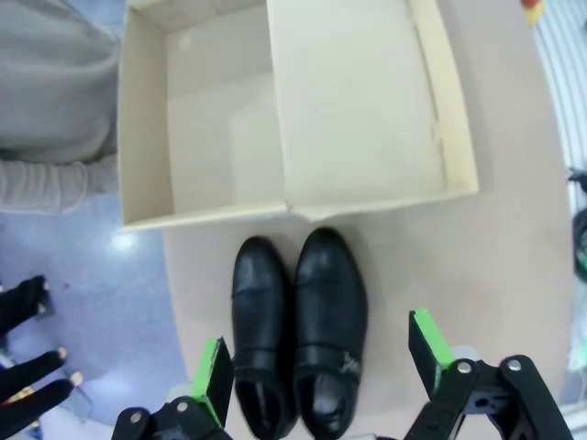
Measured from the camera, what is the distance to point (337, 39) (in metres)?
0.335

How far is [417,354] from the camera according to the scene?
126 mm

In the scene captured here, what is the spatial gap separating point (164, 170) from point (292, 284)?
0.247m

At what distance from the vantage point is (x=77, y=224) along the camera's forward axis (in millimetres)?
1712

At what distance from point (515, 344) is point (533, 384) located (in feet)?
1.295

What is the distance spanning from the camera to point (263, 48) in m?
0.434

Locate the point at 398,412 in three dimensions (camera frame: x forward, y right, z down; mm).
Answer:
(414, 149, 271)

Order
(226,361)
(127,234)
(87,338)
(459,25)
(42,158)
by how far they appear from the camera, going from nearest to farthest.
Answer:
(226,361) < (459,25) < (42,158) < (127,234) < (87,338)

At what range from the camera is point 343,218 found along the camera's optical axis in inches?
16.54

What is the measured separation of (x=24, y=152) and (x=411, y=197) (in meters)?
0.594

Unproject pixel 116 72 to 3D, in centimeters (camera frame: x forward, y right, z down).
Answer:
(52.9, -34.2, -29.3)

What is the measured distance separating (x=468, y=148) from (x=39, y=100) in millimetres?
616

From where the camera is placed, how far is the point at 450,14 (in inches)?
14.52

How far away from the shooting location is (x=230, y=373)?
0.442 ft

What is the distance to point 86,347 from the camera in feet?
5.868

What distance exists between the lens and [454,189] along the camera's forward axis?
369 mm

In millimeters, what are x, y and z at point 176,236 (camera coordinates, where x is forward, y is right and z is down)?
(480, -178, 17)

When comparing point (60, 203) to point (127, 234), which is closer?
point (60, 203)

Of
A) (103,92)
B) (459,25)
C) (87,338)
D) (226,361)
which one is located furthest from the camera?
(87,338)

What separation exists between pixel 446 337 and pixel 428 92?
32.3cm

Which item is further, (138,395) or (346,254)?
(138,395)

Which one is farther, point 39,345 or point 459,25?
point 39,345

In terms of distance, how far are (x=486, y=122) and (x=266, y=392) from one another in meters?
0.435
